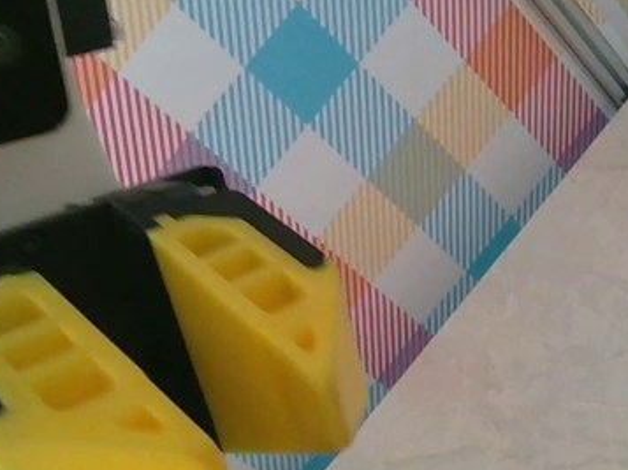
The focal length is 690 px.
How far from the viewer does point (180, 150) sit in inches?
29.02

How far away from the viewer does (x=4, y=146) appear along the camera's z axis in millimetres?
157

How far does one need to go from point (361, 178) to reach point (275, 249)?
64.5cm

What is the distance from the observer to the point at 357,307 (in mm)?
812

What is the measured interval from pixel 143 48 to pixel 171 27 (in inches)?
1.36

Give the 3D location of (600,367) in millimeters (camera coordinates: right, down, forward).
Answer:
(235, 107, 538)

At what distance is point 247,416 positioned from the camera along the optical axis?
5.80 inches

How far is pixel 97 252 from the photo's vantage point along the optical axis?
0.544 ft

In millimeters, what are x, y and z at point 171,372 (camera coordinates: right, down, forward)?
(-35, 35, 175)

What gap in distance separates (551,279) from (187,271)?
589 mm

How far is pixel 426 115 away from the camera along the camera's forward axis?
0.795 metres

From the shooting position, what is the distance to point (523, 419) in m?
0.571

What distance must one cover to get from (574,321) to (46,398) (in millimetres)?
566

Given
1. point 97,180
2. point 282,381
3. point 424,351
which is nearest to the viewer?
point 282,381

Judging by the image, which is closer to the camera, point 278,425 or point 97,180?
point 278,425

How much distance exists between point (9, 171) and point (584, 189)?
673mm

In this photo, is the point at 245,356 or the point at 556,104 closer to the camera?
the point at 245,356

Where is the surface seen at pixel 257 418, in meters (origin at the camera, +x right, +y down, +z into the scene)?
(-0.012, 0.038, 0.143)

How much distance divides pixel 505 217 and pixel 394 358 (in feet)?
0.726

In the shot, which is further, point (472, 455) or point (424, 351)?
point (424, 351)

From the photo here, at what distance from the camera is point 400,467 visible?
2.166ft

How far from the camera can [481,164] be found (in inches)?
32.36

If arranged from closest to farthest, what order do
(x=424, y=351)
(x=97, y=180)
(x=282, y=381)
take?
(x=282, y=381)
(x=97, y=180)
(x=424, y=351)
